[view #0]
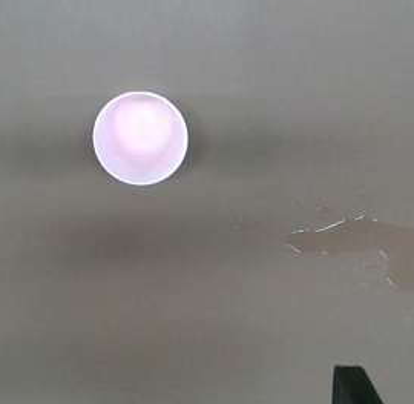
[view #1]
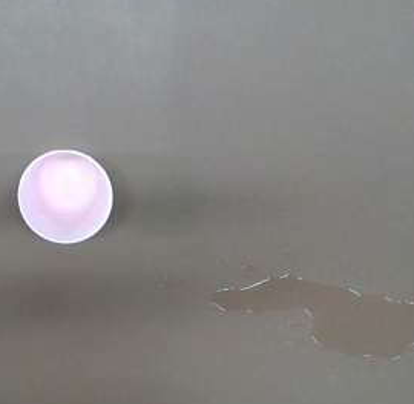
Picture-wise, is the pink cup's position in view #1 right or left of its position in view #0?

Left

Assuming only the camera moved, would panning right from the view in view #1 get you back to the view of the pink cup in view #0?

No

